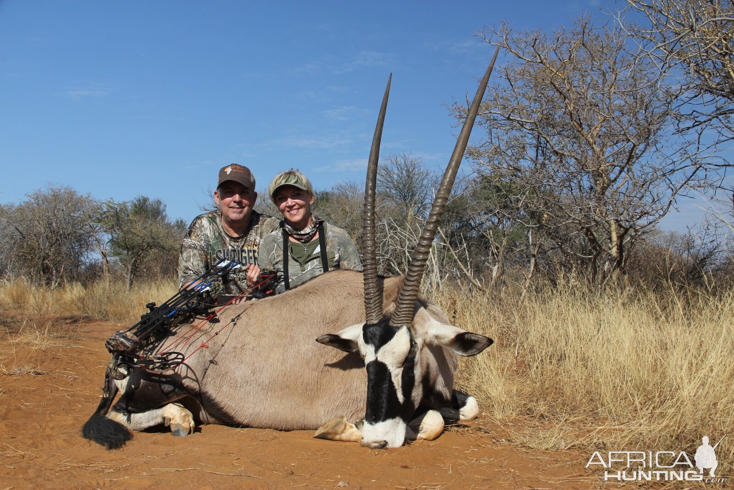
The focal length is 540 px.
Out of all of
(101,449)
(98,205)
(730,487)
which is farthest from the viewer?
(98,205)

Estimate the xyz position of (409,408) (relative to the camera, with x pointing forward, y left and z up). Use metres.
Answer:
(3.71, -0.29, -1.12)

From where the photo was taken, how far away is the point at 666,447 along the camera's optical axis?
341 centimetres

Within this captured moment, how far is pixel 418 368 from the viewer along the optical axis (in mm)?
3838

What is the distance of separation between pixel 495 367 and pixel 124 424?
10.9ft

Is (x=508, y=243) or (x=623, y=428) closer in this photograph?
(x=623, y=428)

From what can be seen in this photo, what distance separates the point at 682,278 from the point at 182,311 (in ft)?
22.8

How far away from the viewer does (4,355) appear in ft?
20.0

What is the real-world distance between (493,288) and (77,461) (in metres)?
6.34

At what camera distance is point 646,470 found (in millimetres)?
3199

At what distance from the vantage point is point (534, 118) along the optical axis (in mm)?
8148

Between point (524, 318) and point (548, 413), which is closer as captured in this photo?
point (548, 413)

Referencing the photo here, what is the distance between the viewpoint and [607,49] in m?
7.54

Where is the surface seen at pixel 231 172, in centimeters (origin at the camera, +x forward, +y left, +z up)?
(581, 144, 77)

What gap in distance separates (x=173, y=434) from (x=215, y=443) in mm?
485

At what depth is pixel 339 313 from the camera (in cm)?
439

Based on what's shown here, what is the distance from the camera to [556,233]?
8484mm

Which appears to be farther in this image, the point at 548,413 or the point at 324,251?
the point at 324,251

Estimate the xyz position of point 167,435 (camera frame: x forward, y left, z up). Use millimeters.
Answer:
(4023, 1477, -1404)

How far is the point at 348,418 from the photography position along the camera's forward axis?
407 cm

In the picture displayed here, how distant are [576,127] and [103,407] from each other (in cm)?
668

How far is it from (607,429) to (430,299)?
14.5ft

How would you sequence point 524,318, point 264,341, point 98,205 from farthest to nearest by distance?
point 98,205, point 524,318, point 264,341
